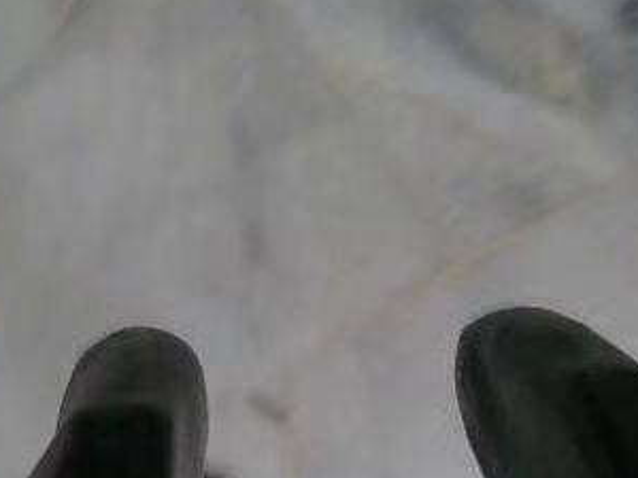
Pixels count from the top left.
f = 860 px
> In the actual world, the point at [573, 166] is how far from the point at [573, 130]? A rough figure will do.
Approx. 30 millimetres
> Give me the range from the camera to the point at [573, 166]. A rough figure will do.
Approx. 708 millimetres
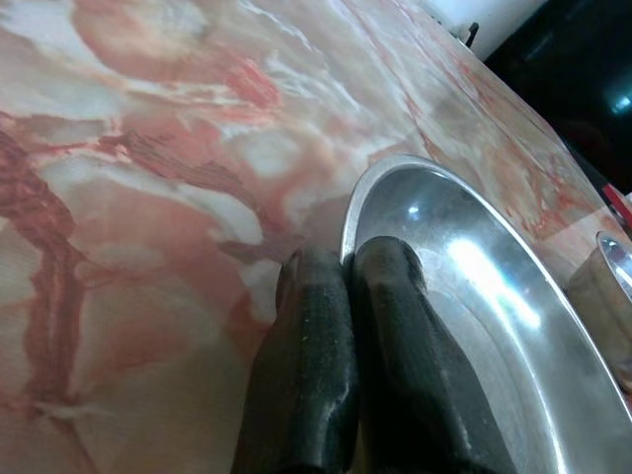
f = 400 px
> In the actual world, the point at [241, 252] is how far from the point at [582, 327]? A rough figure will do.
Approx. 192 millimetres
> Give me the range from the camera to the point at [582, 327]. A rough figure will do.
Approx. 218 millimetres
